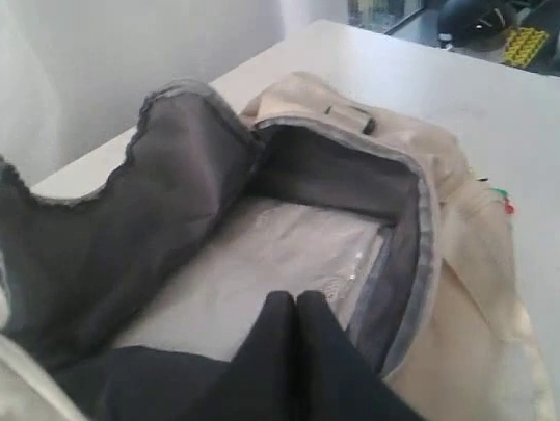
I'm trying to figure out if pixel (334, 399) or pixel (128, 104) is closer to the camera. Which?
Pixel (334, 399).
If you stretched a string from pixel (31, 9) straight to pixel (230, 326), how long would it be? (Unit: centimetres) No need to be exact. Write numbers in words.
Fifty-two centimetres.
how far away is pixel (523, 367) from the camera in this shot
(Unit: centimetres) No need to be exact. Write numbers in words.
Forty-one centimetres.
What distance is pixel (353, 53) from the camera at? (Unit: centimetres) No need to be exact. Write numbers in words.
Ninety-one centimetres.
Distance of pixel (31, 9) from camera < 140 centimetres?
Yes.
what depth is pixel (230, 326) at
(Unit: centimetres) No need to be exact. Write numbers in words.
Forty-one centimetres.
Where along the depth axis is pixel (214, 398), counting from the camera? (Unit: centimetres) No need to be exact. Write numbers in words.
Eight centimetres.
